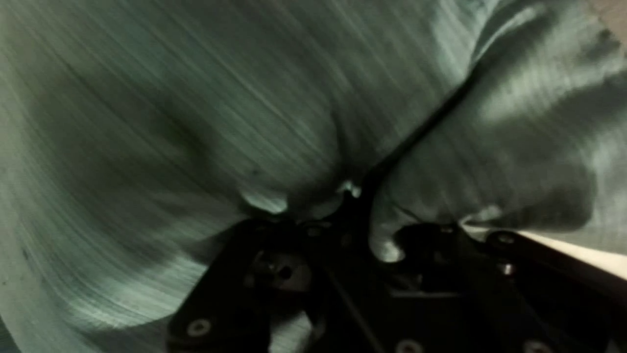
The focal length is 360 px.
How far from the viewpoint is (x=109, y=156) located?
4.66 inches

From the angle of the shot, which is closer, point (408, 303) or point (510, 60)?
point (408, 303)

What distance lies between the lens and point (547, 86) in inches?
4.63

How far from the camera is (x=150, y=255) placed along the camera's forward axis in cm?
12.8

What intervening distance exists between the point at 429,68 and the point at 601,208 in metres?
0.07

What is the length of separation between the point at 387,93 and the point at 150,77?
0.07m

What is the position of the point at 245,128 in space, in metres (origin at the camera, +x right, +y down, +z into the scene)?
(-0.023, -0.016, 0.115)

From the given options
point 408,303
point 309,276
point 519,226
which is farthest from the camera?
point 519,226

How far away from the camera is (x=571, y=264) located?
114 millimetres

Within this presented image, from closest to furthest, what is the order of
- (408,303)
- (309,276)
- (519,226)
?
(408,303) < (309,276) < (519,226)

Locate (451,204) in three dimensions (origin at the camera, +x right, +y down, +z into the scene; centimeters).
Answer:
(4.5, 0.9, 11.9)

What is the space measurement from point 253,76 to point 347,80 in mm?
30

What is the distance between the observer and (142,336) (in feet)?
0.47

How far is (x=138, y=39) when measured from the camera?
106mm

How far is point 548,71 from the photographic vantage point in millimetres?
116

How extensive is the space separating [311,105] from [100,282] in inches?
3.96

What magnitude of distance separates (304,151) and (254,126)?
0.02 m

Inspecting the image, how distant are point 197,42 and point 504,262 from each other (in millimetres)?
109

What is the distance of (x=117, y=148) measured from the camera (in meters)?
0.12

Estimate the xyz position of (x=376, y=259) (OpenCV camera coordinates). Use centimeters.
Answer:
(2.1, 2.7, 12.1)

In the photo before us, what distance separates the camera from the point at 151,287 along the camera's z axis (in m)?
0.13

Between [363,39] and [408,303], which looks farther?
[363,39]

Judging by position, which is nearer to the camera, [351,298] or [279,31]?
[351,298]
